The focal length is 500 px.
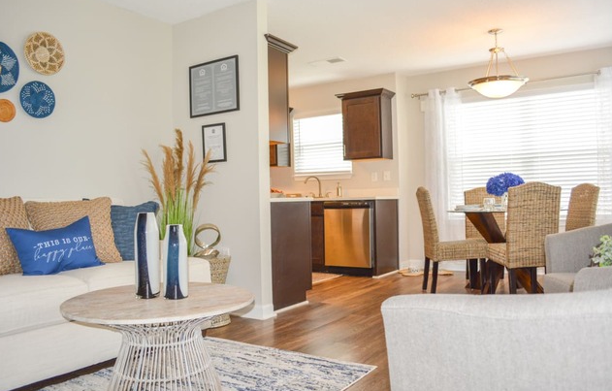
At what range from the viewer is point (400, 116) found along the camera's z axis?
20.9 feet

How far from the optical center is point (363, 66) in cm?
599

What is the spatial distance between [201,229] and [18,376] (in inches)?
74.2

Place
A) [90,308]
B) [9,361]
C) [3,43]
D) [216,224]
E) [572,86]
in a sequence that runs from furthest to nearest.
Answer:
[572,86] > [216,224] > [3,43] > [9,361] > [90,308]

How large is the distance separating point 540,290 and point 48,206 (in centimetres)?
385

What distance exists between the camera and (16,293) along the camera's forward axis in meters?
2.35

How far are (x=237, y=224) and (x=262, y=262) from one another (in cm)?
39

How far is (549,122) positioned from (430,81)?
1.52 m

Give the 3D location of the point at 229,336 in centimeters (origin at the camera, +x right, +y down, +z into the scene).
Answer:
(-50, 92, 329)

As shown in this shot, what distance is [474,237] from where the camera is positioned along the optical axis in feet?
17.1

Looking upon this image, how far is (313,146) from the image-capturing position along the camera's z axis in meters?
6.99

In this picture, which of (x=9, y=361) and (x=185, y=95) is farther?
(x=185, y=95)

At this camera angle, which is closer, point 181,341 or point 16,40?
point 181,341

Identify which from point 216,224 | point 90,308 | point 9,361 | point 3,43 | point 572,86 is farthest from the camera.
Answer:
point 572,86

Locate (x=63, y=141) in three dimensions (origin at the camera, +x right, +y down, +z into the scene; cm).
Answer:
(-174, -39, 361)

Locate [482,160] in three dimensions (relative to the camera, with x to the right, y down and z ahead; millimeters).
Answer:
(2090, -414, 5929)

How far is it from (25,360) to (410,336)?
203 cm

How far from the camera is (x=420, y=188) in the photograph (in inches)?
176

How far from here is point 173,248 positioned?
1988 mm

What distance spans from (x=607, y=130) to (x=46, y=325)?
533 centimetres

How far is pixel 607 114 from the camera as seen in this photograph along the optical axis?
519 cm

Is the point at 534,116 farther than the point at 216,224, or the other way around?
the point at 534,116

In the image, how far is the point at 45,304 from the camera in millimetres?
2419
